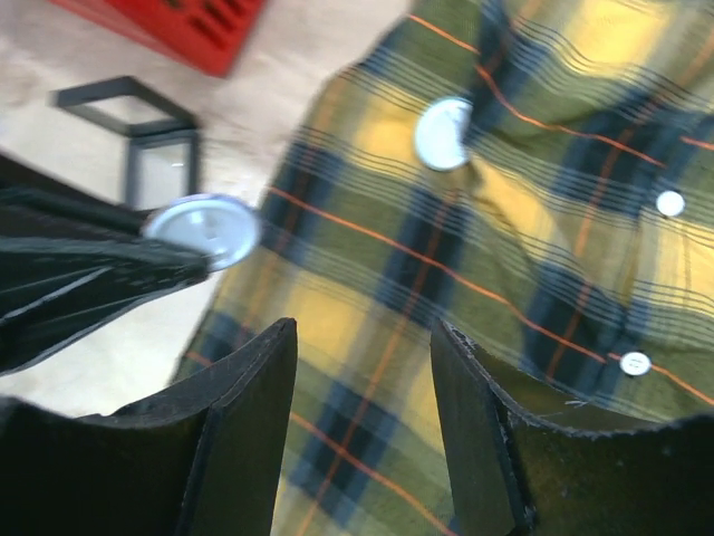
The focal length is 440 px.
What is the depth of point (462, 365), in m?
0.099
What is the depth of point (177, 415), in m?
0.068
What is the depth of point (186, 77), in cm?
35.9
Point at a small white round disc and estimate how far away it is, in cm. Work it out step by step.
Position in the image: (442, 151)
Edges: (440, 170), (444, 99)
Apparent size = sqrt((444 - 440)**2 + (170 - 99)**2) = 71 px
Real size ~ 4.0 cm
Distance from the camera = focal length * real size / apparent size = 440 * 4.0 / 71 = 24.8 cm
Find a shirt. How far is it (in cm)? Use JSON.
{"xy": [561, 246], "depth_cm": 22.9}
